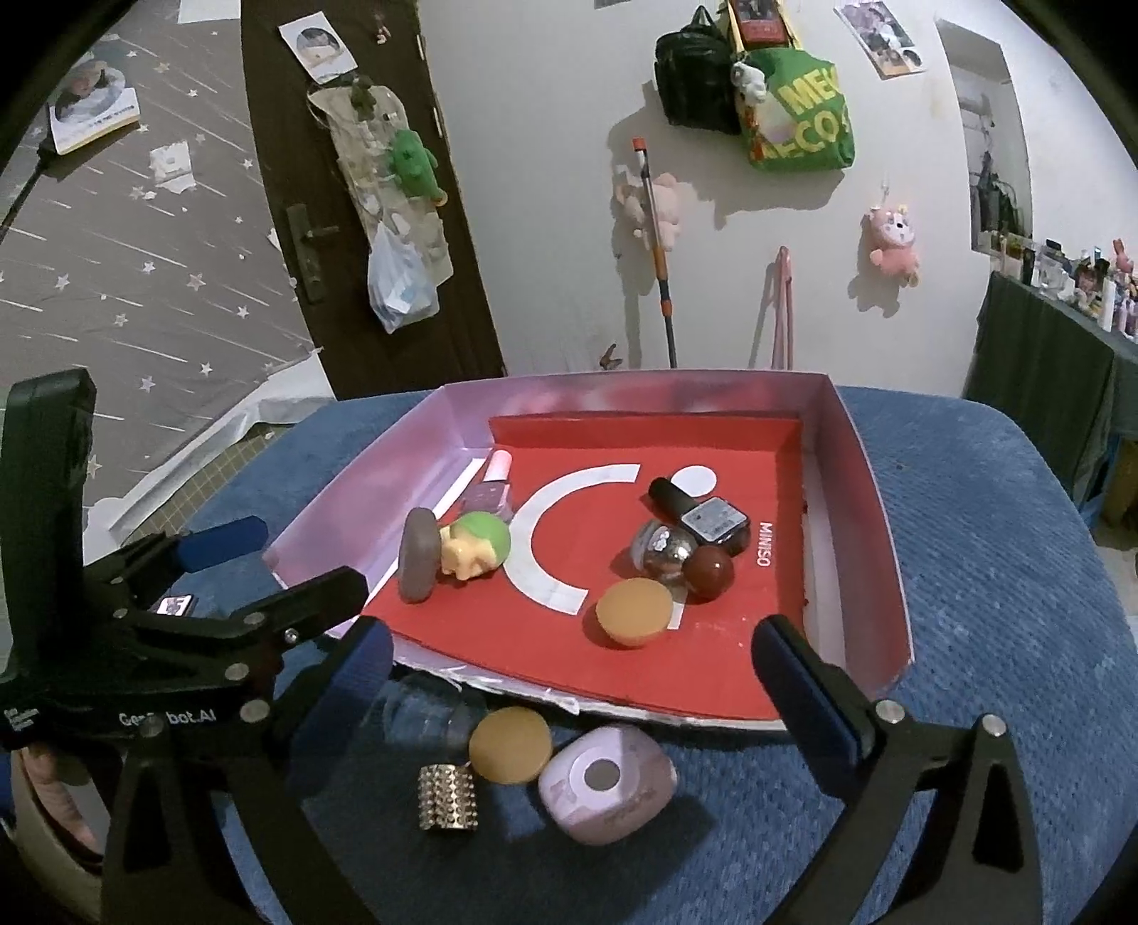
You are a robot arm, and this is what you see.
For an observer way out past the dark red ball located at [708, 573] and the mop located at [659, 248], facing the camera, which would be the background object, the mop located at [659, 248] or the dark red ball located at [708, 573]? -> The dark red ball
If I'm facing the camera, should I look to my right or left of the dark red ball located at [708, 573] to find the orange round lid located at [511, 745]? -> Right
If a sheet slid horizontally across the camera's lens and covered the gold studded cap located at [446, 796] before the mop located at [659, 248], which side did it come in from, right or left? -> Left
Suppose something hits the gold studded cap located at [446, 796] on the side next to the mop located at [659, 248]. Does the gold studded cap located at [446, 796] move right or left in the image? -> Left
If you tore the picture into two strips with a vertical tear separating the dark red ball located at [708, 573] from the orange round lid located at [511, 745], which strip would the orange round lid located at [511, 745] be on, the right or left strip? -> Left
